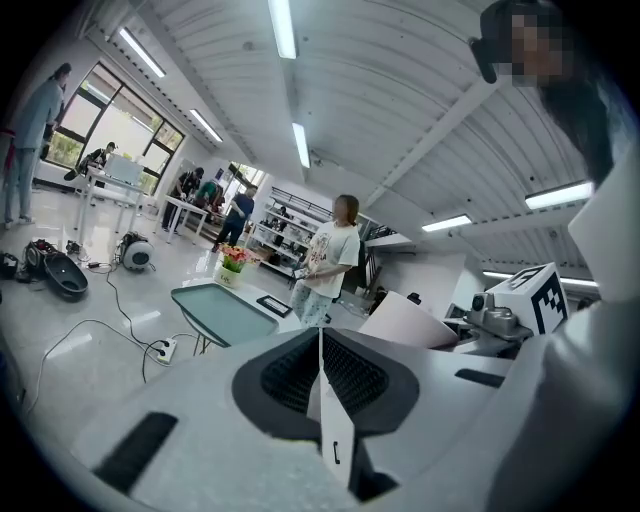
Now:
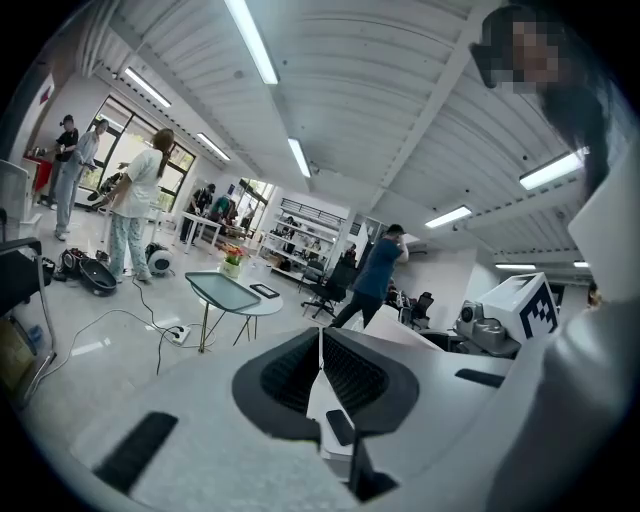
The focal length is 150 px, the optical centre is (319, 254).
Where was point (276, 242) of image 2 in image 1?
[266, 234]
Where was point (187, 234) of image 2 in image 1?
[170, 221]
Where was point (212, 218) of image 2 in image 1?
[198, 204]
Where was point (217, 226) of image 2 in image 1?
[203, 213]
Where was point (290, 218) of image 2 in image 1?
[282, 209]
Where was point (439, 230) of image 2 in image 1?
[434, 234]
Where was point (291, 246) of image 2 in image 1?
[280, 238]
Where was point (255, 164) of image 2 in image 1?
[249, 148]
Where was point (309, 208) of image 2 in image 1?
[299, 199]
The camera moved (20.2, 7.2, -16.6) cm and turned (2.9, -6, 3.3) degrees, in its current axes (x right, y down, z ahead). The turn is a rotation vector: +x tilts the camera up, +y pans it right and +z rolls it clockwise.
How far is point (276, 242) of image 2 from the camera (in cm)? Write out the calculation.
Same point in image 1: (266, 234)
Lens distortion: small
With the camera's turn undone = (266, 234) rotated by (-2.9, 6, -3.3) degrees = (283, 245)
Parallax in x = 283 - 276 = 7 px, too small to triangulate
Depth ≈ 413.0 cm
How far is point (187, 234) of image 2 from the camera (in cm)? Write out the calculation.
Same point in image 1: (170, 221)
Lens distortion: too large to triangulate
Depth ≈ 302.6 cm
